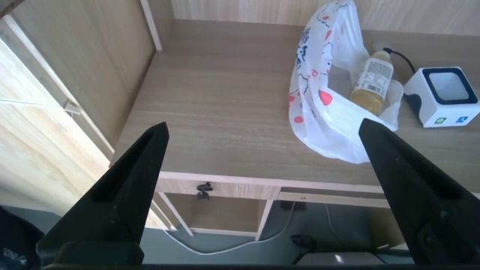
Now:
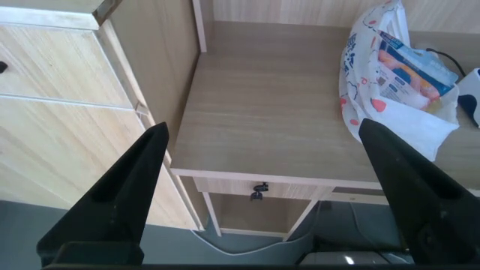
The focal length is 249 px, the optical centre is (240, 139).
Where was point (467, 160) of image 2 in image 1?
hidden
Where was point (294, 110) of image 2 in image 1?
[242, 109]
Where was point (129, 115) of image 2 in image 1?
[59, 113]
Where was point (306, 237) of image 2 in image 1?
[278, 236]
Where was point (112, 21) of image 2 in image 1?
[16, 17]
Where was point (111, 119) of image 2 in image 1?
[43, 118]
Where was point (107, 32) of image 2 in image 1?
[12, 28]
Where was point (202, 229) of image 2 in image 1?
[173, 229]
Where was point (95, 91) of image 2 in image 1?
[17, 88]
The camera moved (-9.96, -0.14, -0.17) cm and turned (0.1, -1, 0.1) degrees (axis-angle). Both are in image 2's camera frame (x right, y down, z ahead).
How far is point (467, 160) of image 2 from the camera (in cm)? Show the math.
In image 1: hidden, so can't triangulate
Depth ≈ 47.1 cm
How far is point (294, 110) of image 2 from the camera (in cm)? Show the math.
In image 1: (242, 109)
Lens distortion: small
Corrected for the turn = (242, 109) rotated by (-0.1, 1, -0.1) degrees = (246, 109)
Disparity in x = 246 - 294 = -48 px
Pixels from centre = 246 - 240 = 6 px
Depth = (focal length * move right - pixels from centre * move ahead) / disparity = (249 * (-9.96) - 6 * (-0.17)) / (-48) = (-2480.04 - (-1.02)) / (-48) = -2479.02 / (-48) = 51.6 cm
